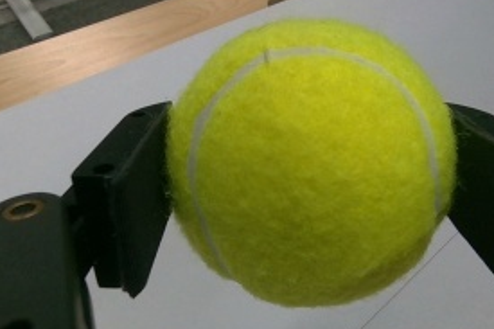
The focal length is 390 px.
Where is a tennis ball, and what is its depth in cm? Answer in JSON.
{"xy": [309, 141], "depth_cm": 7.7}
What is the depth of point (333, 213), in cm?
7.9
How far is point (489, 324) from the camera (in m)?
0.251
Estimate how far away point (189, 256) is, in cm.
25.7
